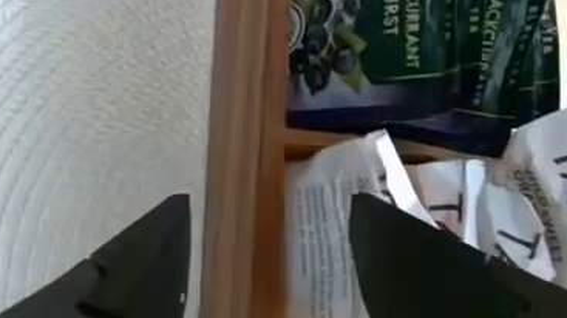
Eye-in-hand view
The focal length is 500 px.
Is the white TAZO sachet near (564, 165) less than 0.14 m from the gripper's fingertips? yes
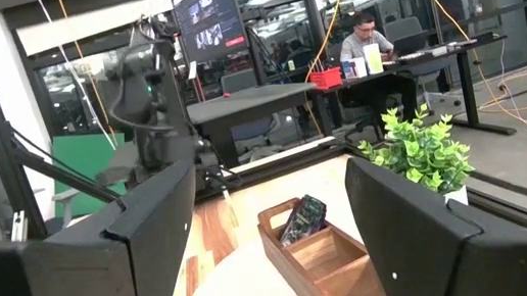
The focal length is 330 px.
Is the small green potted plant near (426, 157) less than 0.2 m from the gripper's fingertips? no
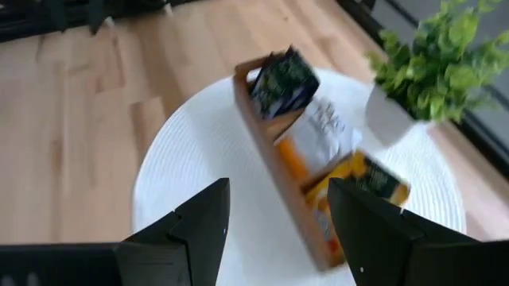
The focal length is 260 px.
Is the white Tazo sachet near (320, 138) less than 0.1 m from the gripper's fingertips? no
